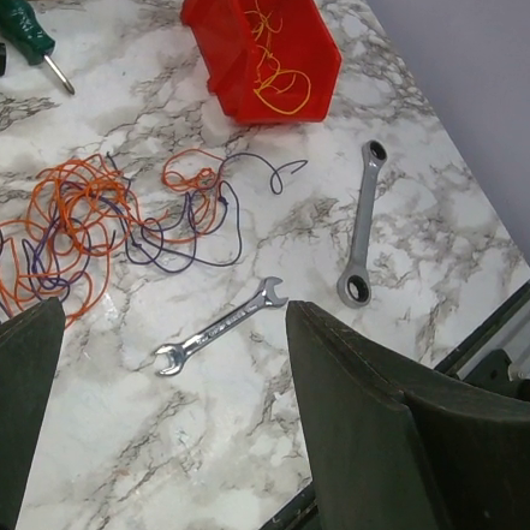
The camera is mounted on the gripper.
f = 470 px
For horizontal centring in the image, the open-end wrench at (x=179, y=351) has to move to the right.
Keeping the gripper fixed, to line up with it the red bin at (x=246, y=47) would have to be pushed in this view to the left.
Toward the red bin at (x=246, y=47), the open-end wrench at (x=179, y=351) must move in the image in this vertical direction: up.
